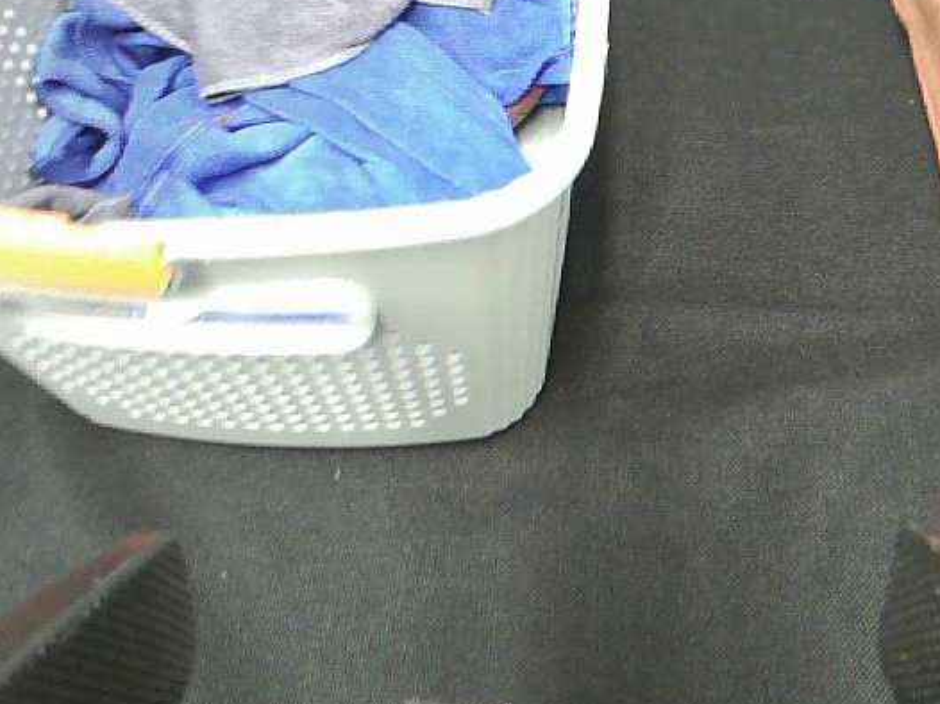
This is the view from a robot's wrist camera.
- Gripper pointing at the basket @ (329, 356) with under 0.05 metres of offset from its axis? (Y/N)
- N
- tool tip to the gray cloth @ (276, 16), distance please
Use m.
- 0.410 metres
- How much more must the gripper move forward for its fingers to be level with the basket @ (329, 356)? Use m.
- 0.197 metres
